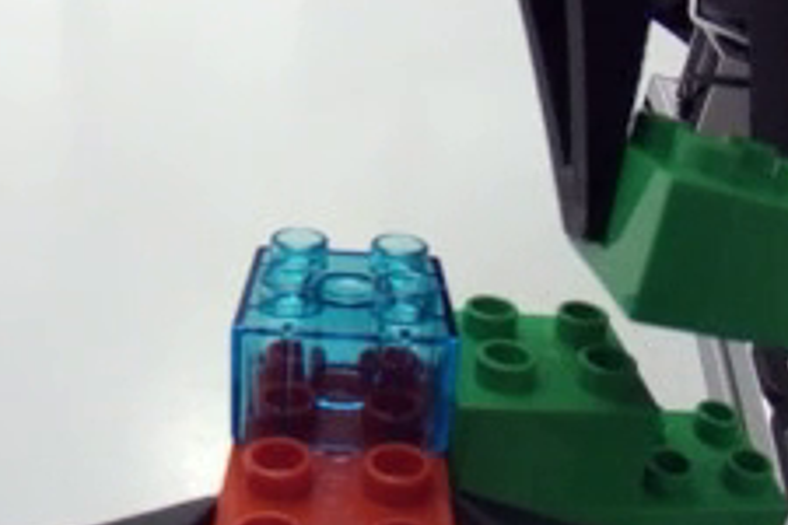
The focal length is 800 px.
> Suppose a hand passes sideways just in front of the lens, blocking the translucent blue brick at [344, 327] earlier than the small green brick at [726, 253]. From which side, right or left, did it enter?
left
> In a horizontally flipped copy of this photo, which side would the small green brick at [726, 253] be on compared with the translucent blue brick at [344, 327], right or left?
left
